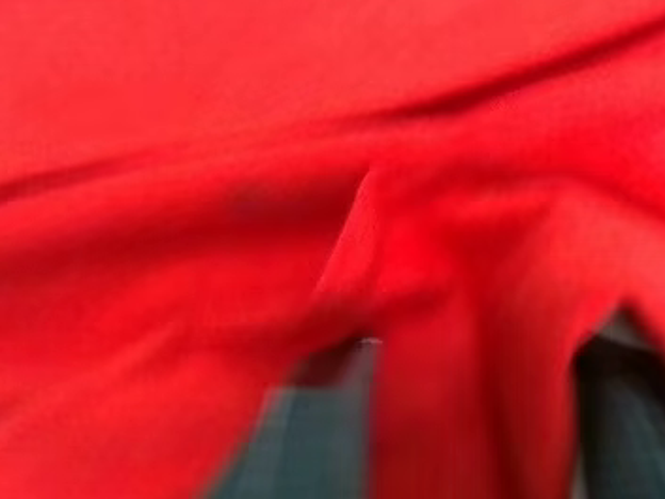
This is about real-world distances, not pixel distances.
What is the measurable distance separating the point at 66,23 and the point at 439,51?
6.2cm

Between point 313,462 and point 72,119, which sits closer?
point 313,462

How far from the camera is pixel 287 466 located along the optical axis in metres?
0.07

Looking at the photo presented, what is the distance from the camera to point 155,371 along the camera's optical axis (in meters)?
0.10

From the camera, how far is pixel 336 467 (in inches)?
2.67

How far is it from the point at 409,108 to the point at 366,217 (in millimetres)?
17

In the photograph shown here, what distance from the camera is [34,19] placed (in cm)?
12.7

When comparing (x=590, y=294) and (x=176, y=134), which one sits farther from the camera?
(x=176, y=134)

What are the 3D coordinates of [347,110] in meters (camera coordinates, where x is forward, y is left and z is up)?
(0.102, -0.002, 0.019)

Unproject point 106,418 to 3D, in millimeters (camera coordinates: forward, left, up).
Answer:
(97, 29, -22)

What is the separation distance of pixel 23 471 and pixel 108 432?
0.038 feet

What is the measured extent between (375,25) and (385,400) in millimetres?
54

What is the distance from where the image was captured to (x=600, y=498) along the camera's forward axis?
70 mm

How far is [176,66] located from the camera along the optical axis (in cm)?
11.6

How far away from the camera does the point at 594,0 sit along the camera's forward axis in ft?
0.32

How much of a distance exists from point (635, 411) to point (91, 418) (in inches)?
2.66

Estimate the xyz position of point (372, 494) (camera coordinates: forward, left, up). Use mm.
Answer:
(86, -5, -29)

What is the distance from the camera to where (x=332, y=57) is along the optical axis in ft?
0.35

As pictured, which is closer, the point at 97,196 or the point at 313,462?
the point at 313,462

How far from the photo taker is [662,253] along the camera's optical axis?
0.08 m
